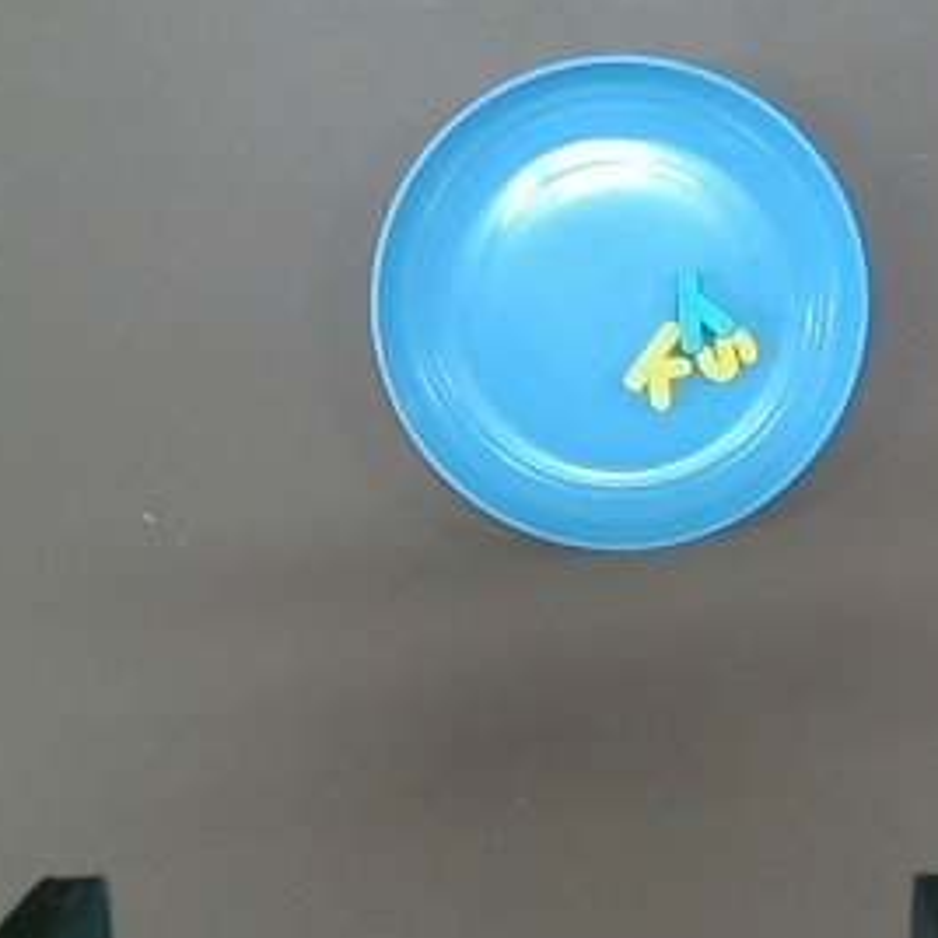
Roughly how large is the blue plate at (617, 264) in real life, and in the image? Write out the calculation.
Physical size ≈ 19.7 cm
Opposite edges: (372, 302), (866, 302)
Size in the image = 866 - 372 = 494 px
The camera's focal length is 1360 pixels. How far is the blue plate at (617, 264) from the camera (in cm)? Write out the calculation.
Depth = focal length * physical size / size in the image = 1360 * 19.7 / 494 = 54.2 cm
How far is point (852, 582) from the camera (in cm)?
58.1
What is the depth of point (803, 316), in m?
0.56
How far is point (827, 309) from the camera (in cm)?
55.0
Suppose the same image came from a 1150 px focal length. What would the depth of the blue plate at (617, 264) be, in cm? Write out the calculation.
Depth = focal length * physical size / size in the image = 1150 * 19.7 / 494 = 45.9 cm
